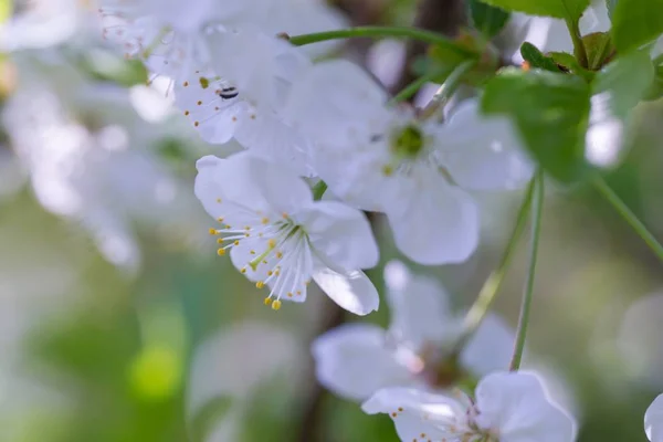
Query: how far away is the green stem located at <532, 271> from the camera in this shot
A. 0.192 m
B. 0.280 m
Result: A. 0.192 m
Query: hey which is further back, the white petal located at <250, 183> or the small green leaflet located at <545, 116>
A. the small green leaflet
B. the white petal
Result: B. the white petal
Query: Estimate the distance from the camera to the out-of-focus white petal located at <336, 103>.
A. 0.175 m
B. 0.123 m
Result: A. 0.175 m
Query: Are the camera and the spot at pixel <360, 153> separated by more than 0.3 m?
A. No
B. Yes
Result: A. No
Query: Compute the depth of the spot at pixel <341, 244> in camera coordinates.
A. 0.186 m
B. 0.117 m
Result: A. 0.186 m
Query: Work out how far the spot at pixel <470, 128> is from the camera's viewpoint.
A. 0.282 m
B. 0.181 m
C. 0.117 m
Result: B. 0.181 m
